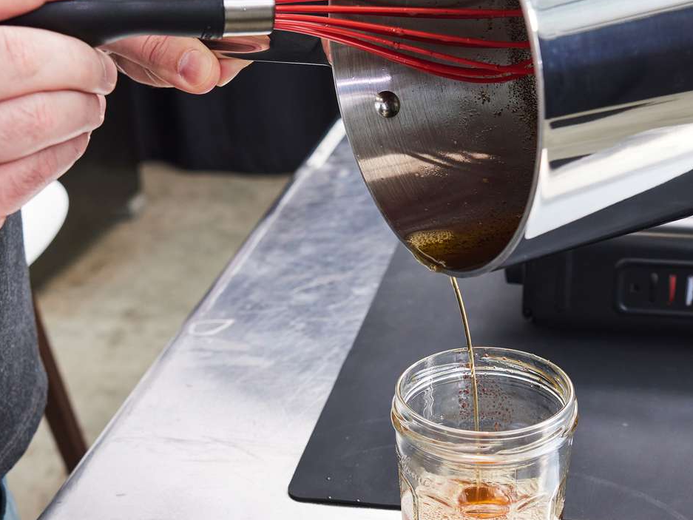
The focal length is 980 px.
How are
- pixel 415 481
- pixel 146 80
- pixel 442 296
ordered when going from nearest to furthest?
pixel 415 481 → pixel 146 80 → pixel 442 296

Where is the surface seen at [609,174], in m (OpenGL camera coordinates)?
(0.13, 0.04, -0.50)

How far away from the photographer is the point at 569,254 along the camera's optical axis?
858mm

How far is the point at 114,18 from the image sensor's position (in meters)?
0.51

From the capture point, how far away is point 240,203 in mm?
3273

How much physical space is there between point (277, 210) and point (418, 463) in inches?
26.1

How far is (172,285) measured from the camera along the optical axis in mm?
2774

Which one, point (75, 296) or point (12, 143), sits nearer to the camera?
point (12, 143)

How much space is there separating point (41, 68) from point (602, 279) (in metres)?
0.53

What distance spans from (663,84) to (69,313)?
234 centimetres

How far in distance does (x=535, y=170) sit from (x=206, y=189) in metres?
3.00

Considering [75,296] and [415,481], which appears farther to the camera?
[75,296]

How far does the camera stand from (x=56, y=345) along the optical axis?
2488 mm

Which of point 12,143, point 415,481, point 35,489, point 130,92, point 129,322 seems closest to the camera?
point 12,143

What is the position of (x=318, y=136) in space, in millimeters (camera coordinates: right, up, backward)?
(-95, 419, -3378)

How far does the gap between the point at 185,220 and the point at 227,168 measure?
39 cm

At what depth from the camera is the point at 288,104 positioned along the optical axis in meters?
3.28

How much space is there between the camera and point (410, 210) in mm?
646

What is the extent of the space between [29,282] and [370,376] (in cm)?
39

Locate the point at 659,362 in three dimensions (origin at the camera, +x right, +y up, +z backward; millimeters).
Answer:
(273, -89, -847)

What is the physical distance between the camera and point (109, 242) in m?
3.04

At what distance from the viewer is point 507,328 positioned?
3.00 ft
